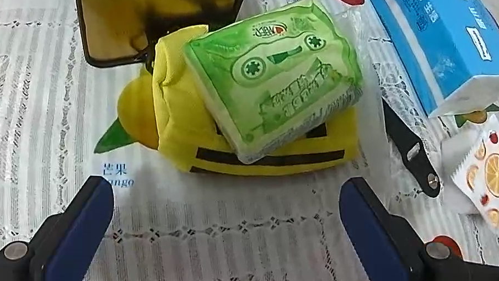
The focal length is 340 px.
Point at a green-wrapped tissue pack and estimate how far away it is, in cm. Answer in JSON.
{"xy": [273, 74], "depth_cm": 13.0}
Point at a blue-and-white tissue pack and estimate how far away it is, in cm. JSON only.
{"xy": [457, 57], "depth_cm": 17.9}
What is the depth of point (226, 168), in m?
0.14
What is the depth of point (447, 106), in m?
0.20
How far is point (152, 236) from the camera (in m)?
0.13
